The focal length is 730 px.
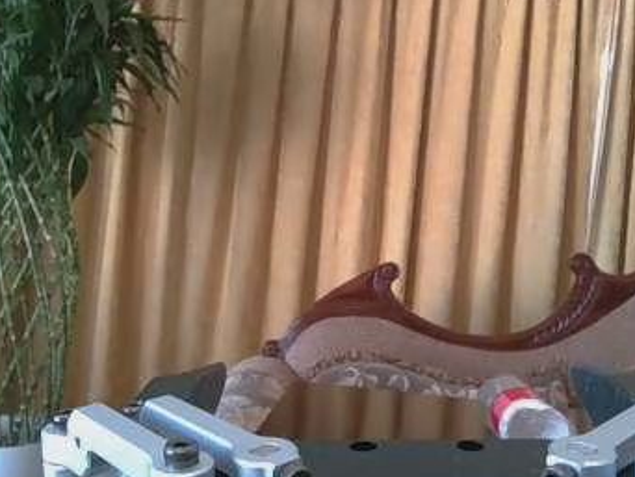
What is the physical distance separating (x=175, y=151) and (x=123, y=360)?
798 mm

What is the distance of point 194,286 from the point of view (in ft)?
8.99

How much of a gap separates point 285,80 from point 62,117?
90.1cm

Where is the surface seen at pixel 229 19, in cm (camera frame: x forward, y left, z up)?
(269.0, 32.4, 81.0)

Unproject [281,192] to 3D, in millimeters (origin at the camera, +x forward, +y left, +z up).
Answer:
(2707, 131, 173)

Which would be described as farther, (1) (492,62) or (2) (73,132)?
(1) (492,62)

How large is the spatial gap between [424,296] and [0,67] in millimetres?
1546

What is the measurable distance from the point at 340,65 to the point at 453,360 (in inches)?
47.49

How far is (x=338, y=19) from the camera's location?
2663 mm

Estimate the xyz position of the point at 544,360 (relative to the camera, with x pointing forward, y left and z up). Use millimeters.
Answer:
(1976, -622, -335)

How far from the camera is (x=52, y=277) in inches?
84.32

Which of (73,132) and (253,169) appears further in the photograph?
(253,169)

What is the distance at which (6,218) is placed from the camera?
2049 millimetres

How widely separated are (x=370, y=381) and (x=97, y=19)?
121.1 centimetres

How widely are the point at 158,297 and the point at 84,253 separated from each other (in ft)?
1.07

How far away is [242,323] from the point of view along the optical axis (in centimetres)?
274.6

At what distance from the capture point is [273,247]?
272.0 centimetres

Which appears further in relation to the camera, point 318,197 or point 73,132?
point 318,197

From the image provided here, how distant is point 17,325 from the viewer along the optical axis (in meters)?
2.14

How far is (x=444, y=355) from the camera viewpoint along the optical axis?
2.04 meters

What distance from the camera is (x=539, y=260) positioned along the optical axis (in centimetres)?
256.9
